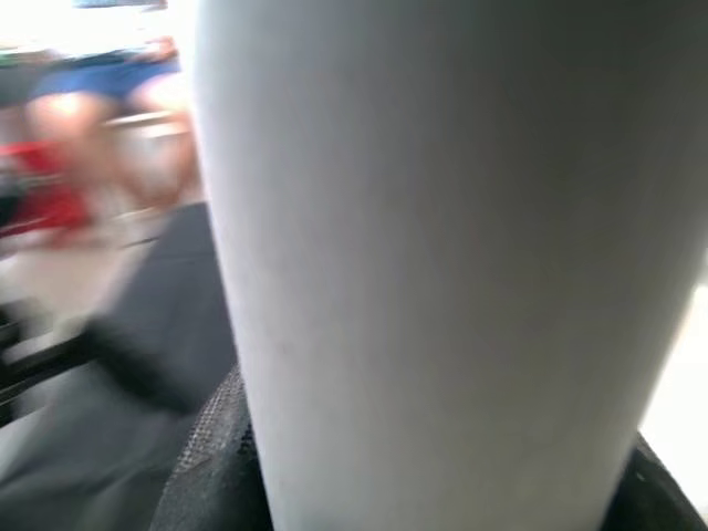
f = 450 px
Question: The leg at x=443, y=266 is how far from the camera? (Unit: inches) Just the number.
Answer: 1.9

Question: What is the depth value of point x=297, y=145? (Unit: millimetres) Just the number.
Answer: 49

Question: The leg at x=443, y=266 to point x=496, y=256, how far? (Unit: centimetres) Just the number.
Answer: 0.6

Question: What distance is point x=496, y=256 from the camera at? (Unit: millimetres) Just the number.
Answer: 47

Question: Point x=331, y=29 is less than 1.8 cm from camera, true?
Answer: Nope

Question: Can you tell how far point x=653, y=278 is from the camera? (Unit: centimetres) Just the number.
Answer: 5.1

